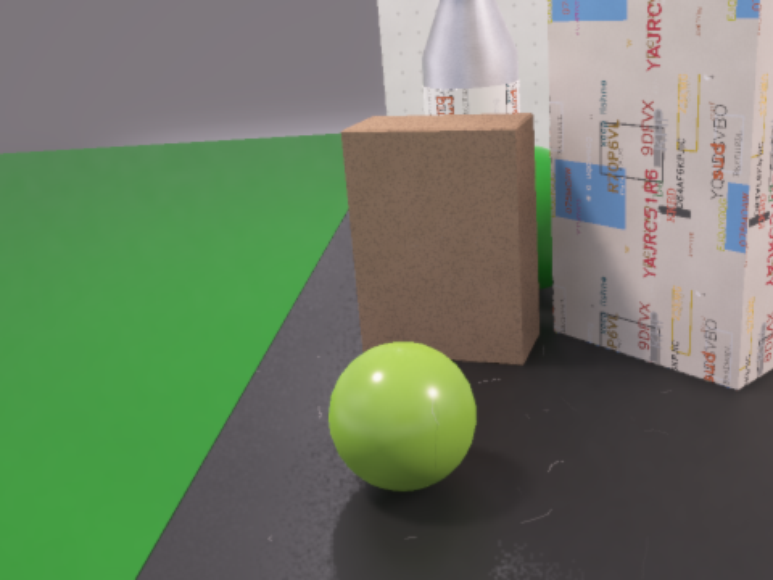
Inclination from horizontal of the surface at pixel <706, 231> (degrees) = 90
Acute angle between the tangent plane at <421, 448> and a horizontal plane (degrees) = 89
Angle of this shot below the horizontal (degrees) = 19
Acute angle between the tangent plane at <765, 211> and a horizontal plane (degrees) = 90
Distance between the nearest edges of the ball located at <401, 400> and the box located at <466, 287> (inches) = 2.3
